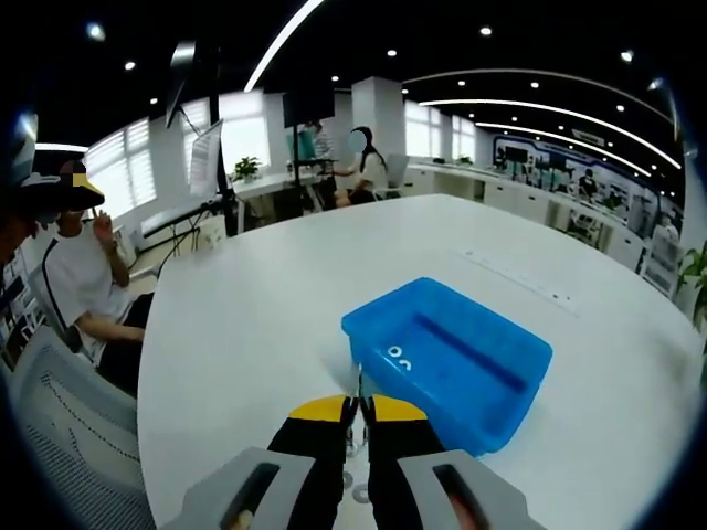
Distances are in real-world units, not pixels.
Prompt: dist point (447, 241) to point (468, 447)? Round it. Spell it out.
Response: eighteen inches

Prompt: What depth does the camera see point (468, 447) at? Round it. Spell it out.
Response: five inches

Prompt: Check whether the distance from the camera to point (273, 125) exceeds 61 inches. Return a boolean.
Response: true

